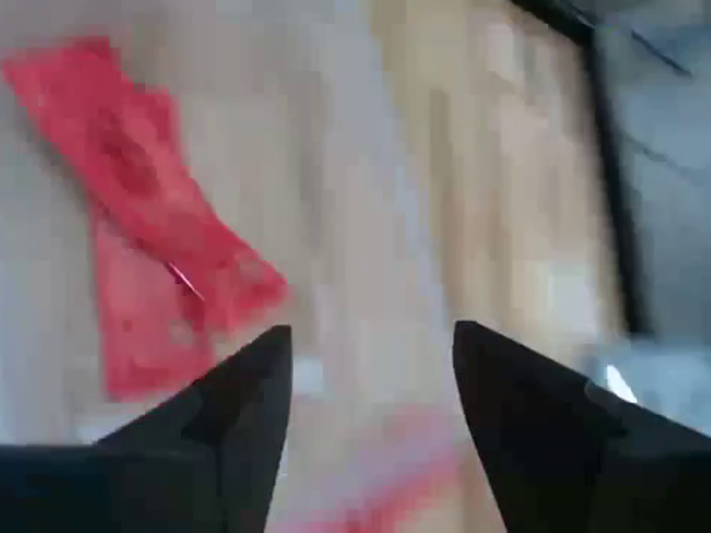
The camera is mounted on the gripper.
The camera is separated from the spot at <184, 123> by 249 millimetres.
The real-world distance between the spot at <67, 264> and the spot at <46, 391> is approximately 54 millimetres.
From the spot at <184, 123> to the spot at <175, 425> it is 222 millimetres.
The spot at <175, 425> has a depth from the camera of 60 millimetres.
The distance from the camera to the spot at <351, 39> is 330 millimetres.
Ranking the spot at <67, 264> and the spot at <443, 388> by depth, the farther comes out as the spot at <443, 388>.
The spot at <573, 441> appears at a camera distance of 65 millimetres.
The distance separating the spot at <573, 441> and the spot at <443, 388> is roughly 249 millimetres.
